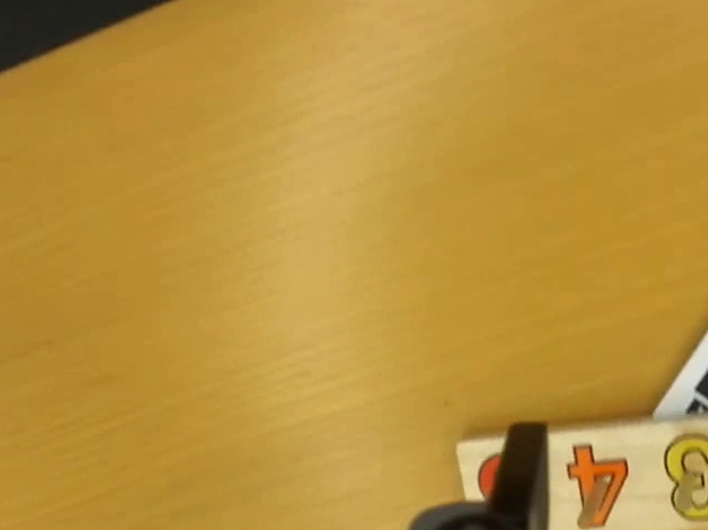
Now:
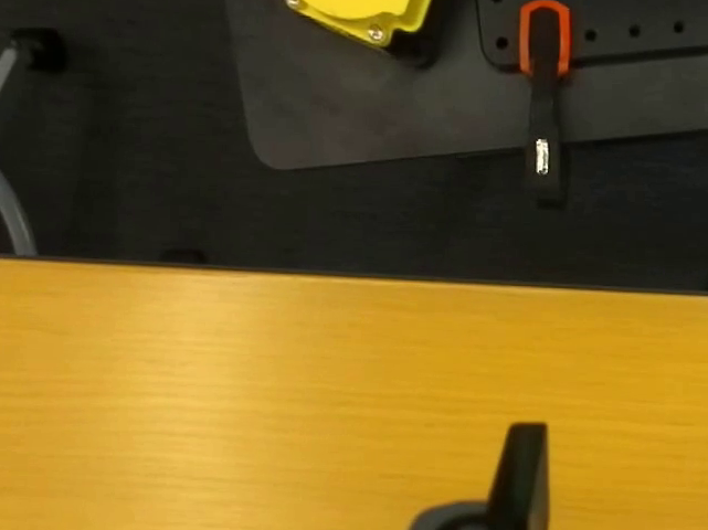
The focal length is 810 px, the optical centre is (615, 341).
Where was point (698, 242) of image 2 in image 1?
hidden
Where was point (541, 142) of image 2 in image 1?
out of view
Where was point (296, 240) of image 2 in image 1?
hidden
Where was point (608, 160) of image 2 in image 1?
hidden
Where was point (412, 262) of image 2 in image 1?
hidden
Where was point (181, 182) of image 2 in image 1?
hidden
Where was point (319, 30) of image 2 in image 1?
out of view
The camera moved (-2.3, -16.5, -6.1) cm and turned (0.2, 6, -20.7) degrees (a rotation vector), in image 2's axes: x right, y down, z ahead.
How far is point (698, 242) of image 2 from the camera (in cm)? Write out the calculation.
In image 1: hidden, so can't triangulate
Estimated depth ≈ 138.4 cm
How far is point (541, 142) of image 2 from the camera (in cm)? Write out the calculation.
In image 1: out of view, so can't triangulate
Estimated depth ≈ 44.0 cm
